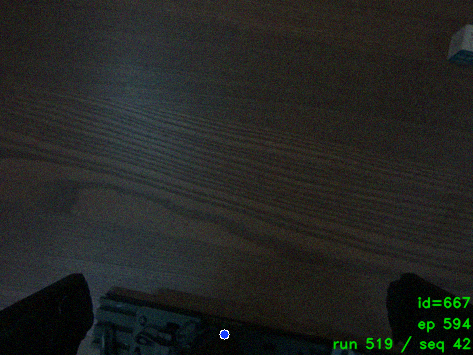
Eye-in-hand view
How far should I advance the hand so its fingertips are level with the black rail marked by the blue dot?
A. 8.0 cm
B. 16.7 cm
B
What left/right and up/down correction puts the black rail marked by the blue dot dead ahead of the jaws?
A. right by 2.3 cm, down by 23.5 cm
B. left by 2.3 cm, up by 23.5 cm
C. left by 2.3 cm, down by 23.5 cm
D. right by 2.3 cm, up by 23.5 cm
C
